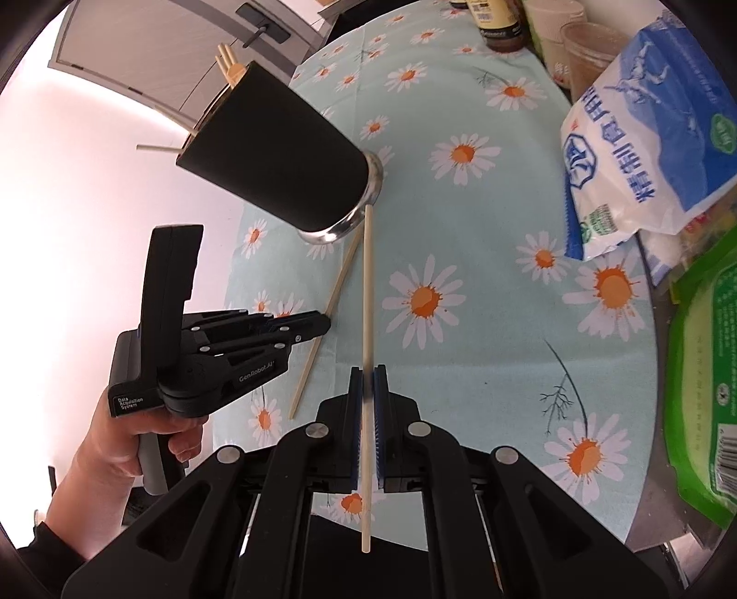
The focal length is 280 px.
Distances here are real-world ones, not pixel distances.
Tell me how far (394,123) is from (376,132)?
2.4 cm

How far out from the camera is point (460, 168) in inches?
8.08

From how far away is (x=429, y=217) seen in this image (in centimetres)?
21.3

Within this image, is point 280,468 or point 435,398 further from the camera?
point 435,398

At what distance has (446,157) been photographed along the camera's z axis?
0.215 m

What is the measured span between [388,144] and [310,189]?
0.109 metres

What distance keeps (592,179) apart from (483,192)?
0.088m

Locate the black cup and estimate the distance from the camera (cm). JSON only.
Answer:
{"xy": [281, 171], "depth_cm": 19.2}

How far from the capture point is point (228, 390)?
139mm

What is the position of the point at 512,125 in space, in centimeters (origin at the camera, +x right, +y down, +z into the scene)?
(12.7, -15.5, 18.2)

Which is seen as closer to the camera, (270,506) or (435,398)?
(270,506)

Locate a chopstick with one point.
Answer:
(367,295)

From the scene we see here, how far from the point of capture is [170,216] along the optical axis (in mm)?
1183

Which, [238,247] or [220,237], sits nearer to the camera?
[238,247]

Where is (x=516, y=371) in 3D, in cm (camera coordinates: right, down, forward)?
(9.3, 4.0, 15.3)

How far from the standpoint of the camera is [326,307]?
0.839 feet

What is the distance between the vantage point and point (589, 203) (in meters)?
0.123

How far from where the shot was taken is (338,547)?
0.186 meters

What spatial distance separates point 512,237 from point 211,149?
217 mm
